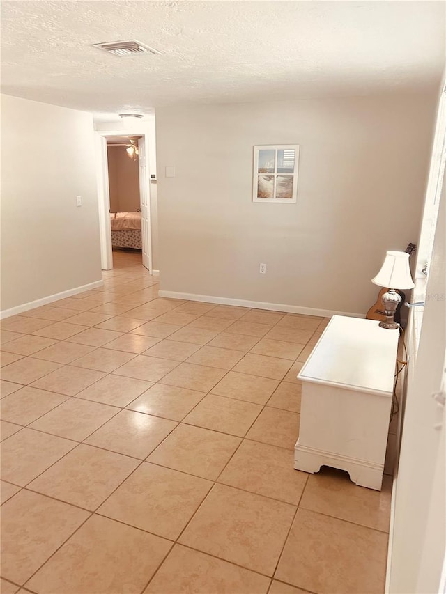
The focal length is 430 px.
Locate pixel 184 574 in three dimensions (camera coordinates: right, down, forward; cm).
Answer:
(-15, 104, 161)

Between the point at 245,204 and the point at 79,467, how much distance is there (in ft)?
11.2

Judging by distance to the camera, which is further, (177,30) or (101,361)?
(101,361)

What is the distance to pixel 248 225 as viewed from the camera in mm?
4883

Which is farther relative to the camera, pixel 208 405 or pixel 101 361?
pixel 101 361

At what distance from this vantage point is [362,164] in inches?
168

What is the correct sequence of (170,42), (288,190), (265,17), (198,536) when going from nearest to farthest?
(198,536)
(265,17)
(170,42)
(288,190)

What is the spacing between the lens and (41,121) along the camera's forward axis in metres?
4.70

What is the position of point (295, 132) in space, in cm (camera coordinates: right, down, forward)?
(75, -171, 446)

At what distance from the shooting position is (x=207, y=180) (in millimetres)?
4965

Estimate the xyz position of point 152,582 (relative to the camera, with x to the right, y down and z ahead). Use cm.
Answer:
(-26, 105, 158)

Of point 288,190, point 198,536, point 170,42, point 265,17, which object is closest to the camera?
point 198,536

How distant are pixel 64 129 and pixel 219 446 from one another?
426cm

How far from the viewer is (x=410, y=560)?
3.45 ft

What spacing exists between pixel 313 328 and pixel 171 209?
7.35ft

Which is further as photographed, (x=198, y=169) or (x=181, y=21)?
(x=198, y=169)

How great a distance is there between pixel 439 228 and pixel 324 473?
1386mm

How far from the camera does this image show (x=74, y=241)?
17.6 feet

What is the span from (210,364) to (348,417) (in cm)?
158

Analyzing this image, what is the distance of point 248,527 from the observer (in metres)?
1.83

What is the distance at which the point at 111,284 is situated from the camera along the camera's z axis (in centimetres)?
612

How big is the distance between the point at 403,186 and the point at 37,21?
10.9 ft

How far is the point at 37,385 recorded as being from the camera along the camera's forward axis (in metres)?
3.07
